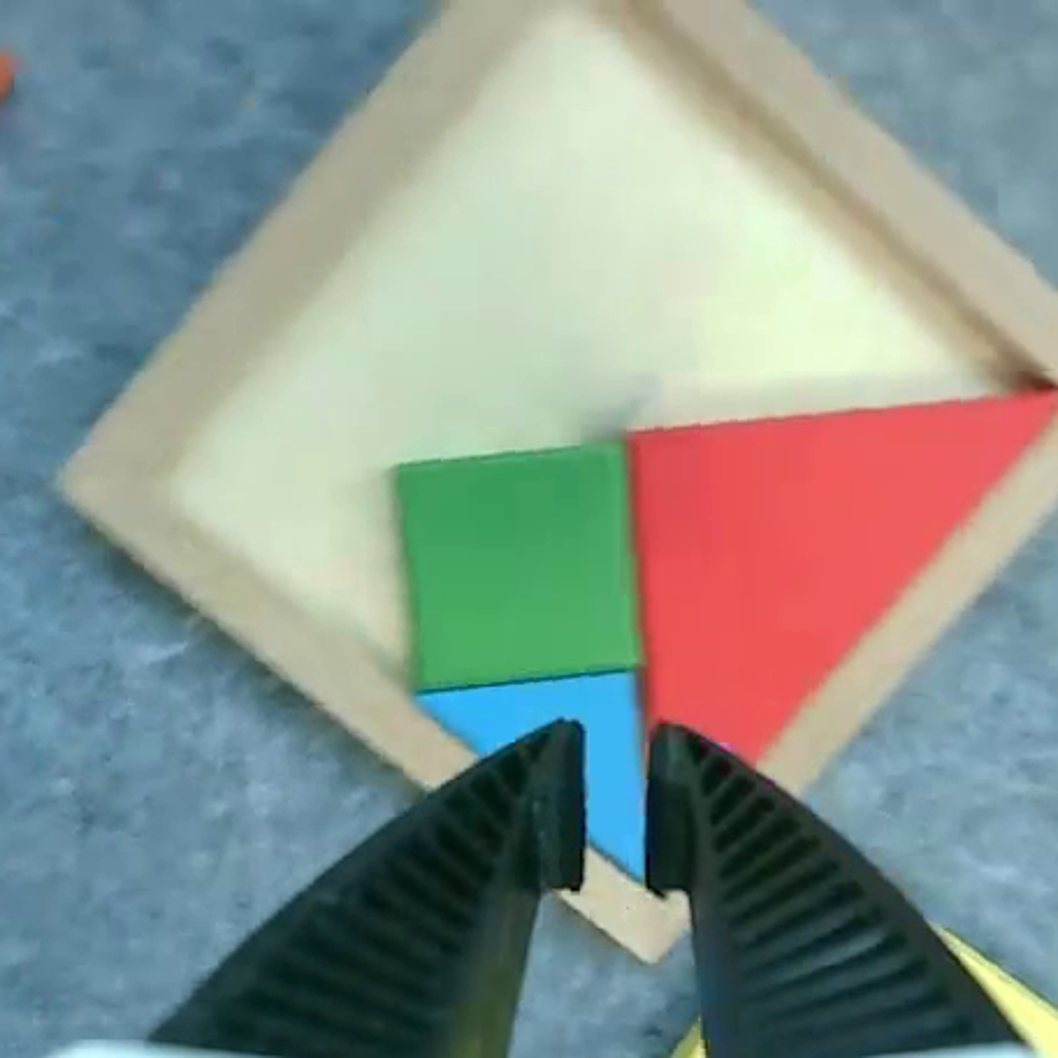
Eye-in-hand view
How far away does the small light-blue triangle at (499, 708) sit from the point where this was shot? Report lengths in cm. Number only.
16.1
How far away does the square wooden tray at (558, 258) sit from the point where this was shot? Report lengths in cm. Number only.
16.1
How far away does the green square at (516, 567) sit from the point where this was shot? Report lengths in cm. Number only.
15.8
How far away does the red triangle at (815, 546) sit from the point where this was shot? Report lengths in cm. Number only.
16.0
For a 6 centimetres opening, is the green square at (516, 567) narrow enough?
yes
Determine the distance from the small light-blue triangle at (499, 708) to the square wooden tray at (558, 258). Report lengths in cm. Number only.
7.0
